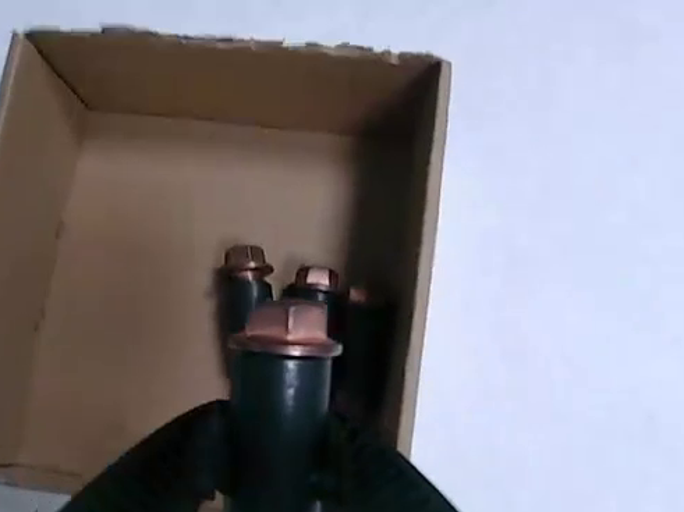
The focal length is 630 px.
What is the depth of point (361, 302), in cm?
22.6
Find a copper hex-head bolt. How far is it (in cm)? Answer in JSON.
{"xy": [244, 258], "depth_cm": 23.4}
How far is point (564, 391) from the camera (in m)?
0.232
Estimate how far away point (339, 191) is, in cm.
25.5
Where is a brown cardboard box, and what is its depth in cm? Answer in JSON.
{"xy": [145, 152], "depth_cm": 26.7}
